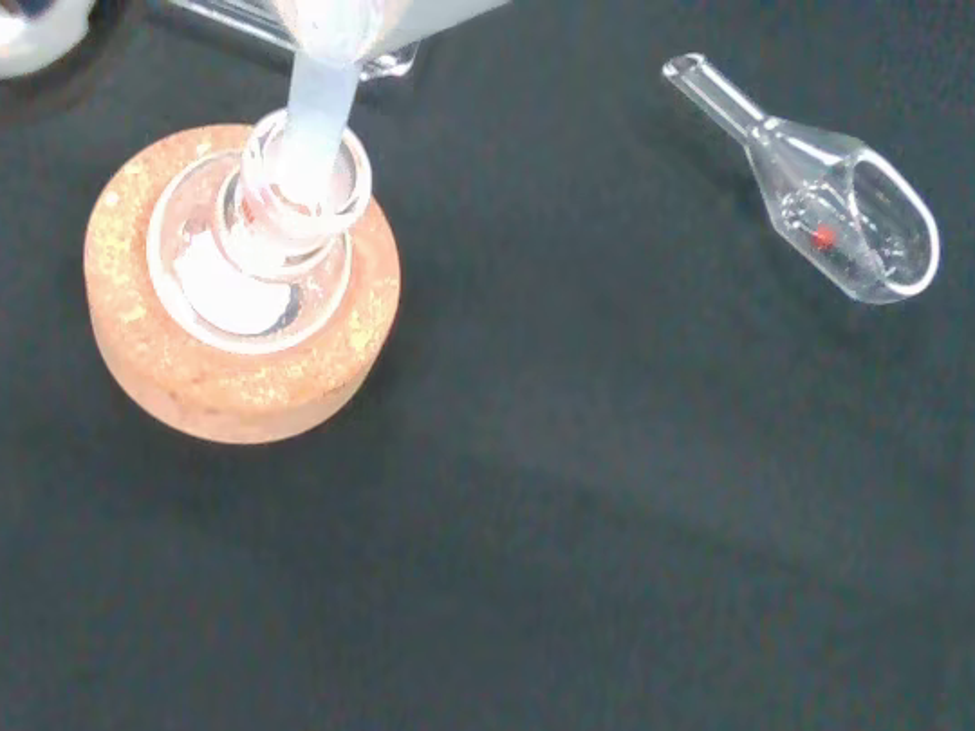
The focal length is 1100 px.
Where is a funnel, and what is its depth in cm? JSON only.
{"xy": [840, 203], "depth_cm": 34.5}
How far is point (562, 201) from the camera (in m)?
0.344
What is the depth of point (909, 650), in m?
0.328
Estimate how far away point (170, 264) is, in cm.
27.0
